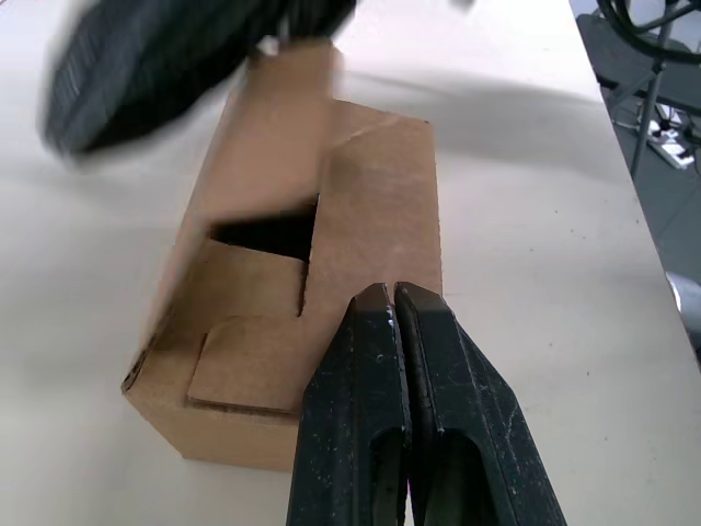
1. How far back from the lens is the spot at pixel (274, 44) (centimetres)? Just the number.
10.9
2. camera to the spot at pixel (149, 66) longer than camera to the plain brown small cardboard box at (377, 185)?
No.
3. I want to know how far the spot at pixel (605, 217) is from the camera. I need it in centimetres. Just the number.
23.4
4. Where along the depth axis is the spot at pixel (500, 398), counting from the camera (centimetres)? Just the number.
6.3
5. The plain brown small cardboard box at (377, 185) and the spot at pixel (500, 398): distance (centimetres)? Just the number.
7.1
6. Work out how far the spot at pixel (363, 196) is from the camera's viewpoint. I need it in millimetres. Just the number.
116
